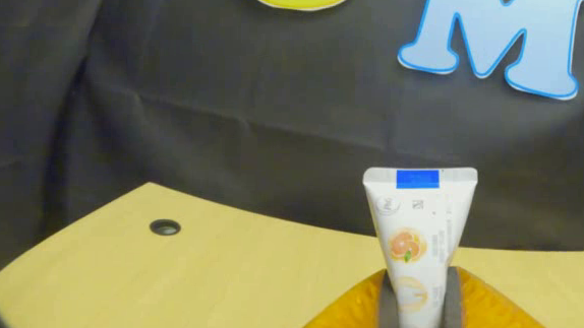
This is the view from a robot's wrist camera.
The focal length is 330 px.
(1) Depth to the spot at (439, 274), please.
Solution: 9.9cm
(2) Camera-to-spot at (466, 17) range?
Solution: 49.6cm
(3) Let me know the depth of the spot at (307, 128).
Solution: 63.8cm
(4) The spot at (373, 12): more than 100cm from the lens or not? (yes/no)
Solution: no
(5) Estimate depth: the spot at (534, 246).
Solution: 56.2cm
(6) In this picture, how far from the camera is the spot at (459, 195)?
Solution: 9.7cm
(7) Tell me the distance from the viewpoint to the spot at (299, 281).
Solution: 44.2cm
